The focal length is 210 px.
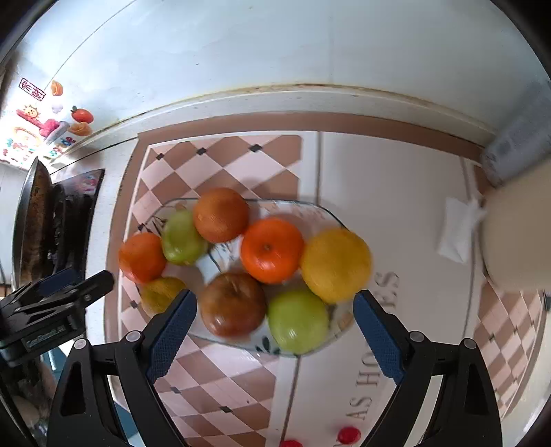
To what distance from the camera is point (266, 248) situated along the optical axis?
18.2 cm

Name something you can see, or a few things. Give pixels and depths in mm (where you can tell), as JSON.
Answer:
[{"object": "yellow fruit", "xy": [335, 264], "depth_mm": 152}, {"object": "white tissue", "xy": [458, 234]}, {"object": "dull brown-orange fruit", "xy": [220, 214], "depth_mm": 181}, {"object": "flowered glass plate", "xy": [328, 213]}, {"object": "cream container", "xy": [517, 240]}, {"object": "brown apple", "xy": [232, 304], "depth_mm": 172}]

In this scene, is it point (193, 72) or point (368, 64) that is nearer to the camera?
point (368, 64)

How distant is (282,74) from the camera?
0.679ft

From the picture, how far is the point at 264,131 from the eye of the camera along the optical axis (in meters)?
0.266

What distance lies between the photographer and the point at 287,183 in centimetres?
24.7

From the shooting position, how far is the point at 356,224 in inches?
8.84

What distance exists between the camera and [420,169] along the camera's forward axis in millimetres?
219

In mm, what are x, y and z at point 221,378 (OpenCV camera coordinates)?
(-67, 186, 220)

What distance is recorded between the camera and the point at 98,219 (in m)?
0.306

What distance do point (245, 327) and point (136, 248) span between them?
144mm

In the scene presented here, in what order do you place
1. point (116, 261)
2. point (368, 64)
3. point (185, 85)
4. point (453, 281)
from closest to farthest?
point (368, 64)
point (453, 281)
point (185, 85)
point (116, 261)

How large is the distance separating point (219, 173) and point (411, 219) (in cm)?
24.9

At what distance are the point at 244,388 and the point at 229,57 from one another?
402 millimetres

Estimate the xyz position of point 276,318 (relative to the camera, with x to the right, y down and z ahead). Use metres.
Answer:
(0.002, 0.072, 0.172)

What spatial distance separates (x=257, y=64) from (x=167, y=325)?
0.876ft

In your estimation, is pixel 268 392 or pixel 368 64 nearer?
pixel 368 64

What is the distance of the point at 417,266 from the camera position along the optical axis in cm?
20.3
